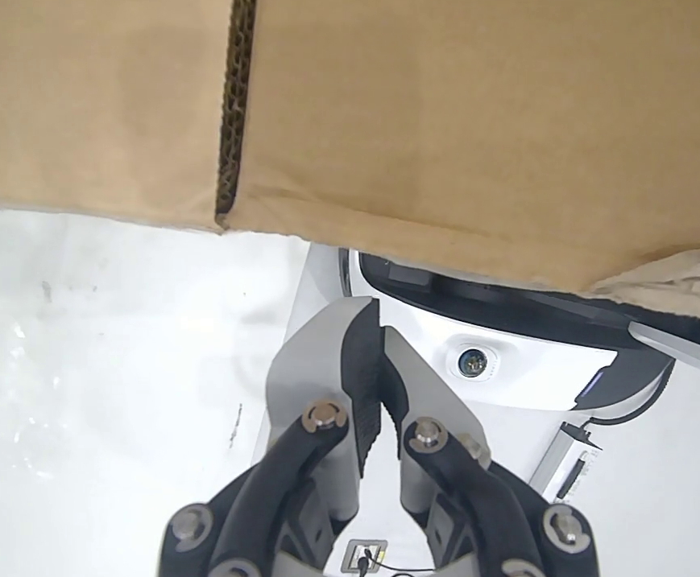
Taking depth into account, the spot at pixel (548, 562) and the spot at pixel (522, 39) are 4.2 inches apart.
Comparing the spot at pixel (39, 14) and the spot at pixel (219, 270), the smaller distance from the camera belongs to the spot at pixel (39, 14).
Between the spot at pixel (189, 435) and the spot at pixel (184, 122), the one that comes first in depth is the spot at pixel (184, 122).
